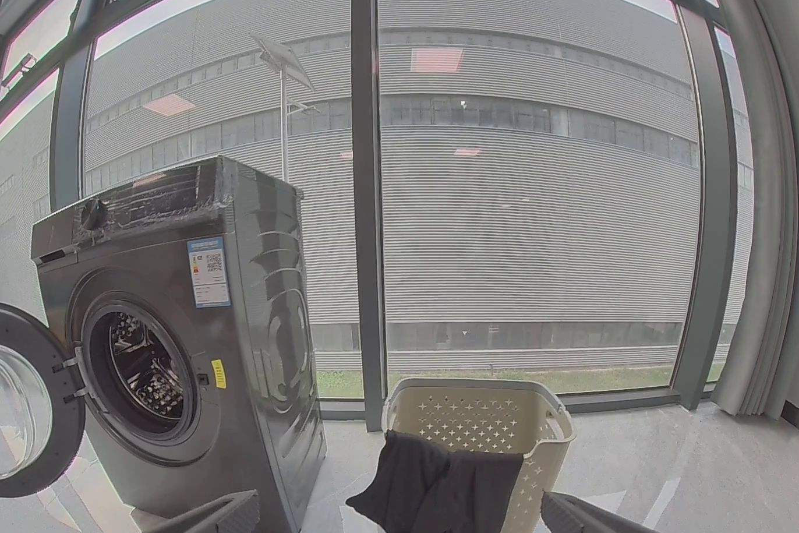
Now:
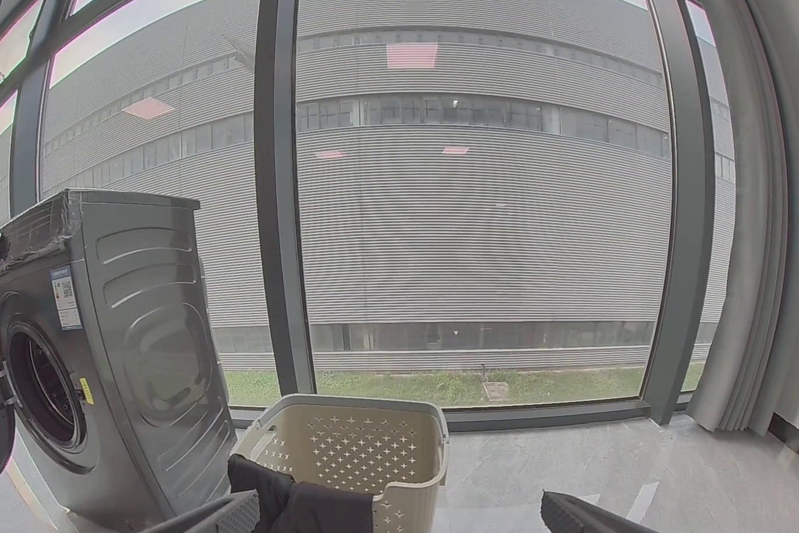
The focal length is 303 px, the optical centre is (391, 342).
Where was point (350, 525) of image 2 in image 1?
[500, 484]
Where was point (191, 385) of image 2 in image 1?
[299, 373]
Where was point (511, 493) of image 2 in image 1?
[579, 466]
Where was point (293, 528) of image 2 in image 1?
[451, 493]
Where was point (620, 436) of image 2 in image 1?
[657, 420]
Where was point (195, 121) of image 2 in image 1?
[274, 114]
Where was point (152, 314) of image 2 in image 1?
[277, 298]
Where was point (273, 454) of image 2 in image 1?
hidden
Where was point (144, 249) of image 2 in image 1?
[272, 232]
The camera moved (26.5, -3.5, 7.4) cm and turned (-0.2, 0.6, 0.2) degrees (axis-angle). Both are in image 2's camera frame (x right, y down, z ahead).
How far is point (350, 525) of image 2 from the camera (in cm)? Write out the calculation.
In image 1: (500, 484)
Lens distortion: too large to triangulate
Depth by eye ≈ 44.2 cm
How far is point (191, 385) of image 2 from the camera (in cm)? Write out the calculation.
In image 1: (299, 373)
Lens distortion: too large to triangulate
Depth by eye ≈ 68.1 cm
